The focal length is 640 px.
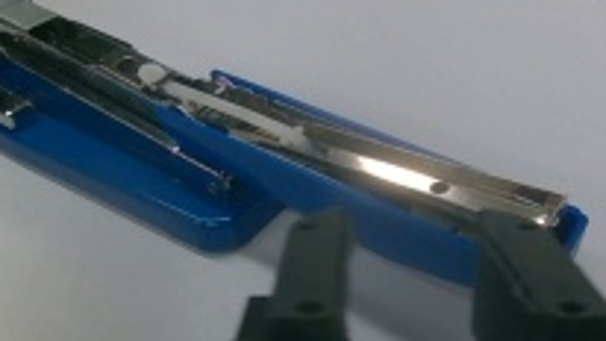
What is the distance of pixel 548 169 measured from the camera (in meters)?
0.201

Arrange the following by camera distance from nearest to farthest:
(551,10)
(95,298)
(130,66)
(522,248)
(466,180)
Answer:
(522,248)
(466,180)
(95,298)
(130,66)
(551,10)

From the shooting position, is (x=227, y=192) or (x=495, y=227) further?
(x=227, y=192)

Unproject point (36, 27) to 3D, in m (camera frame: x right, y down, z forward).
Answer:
(-0.084, -0.045, 0.215)

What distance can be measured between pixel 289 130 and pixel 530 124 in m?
0.098

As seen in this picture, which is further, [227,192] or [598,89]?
[598,89]

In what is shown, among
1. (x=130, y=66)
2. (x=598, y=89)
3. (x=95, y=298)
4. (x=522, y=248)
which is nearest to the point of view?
(x=522, y=248)

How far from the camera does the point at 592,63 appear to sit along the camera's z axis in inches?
9.78

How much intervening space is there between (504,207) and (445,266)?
2.7cm

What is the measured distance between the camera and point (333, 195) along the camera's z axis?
0.154 meters

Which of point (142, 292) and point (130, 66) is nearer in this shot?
point (142, 292)

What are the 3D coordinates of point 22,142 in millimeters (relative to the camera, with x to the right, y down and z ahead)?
(-87, -8, 208)

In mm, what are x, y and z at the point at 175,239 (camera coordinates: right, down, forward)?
(-36, 20, 185)

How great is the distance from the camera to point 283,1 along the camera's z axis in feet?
0.972

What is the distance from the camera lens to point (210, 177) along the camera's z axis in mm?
179

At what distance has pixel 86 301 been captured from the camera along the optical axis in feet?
0.556

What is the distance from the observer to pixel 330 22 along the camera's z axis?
0.281 metres

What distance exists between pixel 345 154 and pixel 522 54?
0.435ft

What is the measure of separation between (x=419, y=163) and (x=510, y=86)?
10.6 centimetres

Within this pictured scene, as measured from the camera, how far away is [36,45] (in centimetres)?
21.3

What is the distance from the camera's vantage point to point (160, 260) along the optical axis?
0.179 m

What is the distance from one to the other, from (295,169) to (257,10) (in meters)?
0.151

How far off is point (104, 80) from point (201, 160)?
43mm
